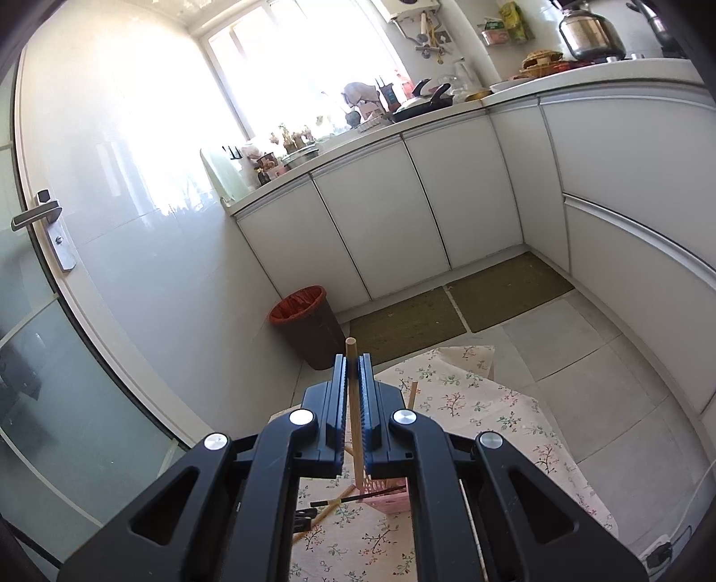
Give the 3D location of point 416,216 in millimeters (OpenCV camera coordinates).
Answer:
(269, -338, 1122)

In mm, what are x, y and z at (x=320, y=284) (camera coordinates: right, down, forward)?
(-158, -57, 1296)

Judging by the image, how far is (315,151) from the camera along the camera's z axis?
138.1 centimetres

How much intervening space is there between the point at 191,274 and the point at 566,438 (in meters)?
1.196

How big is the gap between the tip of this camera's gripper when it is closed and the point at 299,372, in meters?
1.176

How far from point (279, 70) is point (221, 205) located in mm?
1118

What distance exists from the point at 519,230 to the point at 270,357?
4.139 ft

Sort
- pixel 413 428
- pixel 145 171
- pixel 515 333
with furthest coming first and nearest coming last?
pixel 515 333 > pixel 145 171 > pixel 413 428

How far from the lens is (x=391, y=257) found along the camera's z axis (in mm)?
1221

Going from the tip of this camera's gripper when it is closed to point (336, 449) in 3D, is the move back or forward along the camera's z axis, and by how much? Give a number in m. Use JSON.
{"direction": "back", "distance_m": 0.061}

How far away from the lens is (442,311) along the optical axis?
115.6cm

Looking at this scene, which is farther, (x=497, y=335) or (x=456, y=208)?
(x=456, y=208)

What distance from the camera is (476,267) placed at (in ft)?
4.081

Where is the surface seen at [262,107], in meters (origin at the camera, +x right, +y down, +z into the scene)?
(-0.602, -1.245, 1.440)

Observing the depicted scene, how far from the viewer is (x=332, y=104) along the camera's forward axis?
141.3 cm

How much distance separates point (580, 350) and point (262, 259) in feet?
4.378

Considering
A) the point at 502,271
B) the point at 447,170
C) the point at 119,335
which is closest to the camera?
the point at 119,335

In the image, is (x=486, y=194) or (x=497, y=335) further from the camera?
(x=486, y=194)

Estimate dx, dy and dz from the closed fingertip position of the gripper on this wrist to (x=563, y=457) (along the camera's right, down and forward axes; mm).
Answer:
(334, 221, 157)

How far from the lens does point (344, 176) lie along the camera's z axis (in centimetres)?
104.9

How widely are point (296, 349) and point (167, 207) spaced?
776 mm

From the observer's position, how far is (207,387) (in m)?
0.690

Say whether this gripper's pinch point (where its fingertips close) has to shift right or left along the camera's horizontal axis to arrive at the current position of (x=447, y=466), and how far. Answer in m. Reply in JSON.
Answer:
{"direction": "right", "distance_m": 0.023}

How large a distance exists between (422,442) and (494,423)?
0.437 meters

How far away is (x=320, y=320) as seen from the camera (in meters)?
1.083

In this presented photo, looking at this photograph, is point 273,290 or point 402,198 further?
point 273,290

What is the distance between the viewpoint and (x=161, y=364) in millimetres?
563
